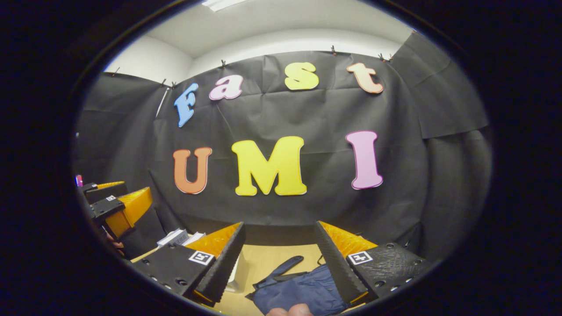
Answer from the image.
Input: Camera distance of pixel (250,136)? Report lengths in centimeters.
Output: Approximately 66.4 cm
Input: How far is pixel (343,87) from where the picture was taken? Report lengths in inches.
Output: Approximately 21.9 in
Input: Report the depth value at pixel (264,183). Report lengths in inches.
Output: Approximately 25.7 in
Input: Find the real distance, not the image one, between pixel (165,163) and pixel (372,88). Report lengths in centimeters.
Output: Approximately 136.0 cm
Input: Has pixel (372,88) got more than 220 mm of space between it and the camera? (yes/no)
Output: Yes
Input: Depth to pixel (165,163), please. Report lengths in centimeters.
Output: Approximately 77.8 cm
